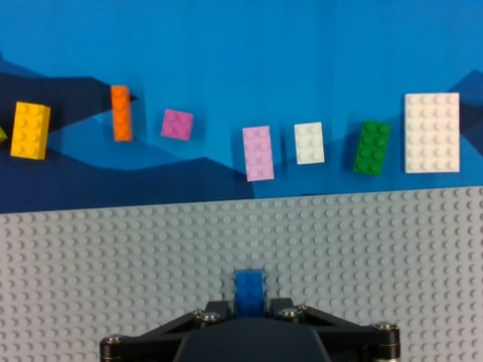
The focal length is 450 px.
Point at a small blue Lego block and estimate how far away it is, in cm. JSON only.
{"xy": [249, 281], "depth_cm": 27.4}
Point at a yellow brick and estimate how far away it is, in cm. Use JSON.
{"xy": [30, 121], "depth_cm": 27.1}
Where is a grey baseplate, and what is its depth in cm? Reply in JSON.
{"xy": [442, 260], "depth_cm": 28.6}
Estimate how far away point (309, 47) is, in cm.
28.1
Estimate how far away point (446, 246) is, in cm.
28.3
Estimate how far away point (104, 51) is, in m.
0.280
